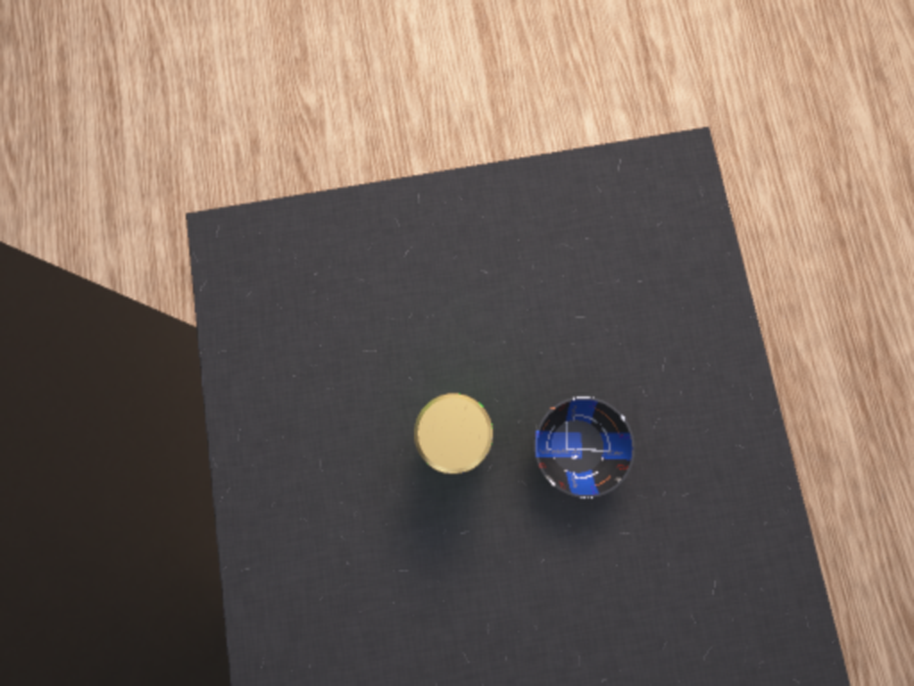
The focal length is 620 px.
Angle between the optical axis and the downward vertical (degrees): 10
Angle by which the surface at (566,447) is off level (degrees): 0
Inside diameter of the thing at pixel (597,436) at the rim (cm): 9.7
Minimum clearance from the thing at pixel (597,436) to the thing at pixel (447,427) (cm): 4.5
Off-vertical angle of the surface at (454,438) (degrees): 90
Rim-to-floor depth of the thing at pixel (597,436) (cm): 4.4
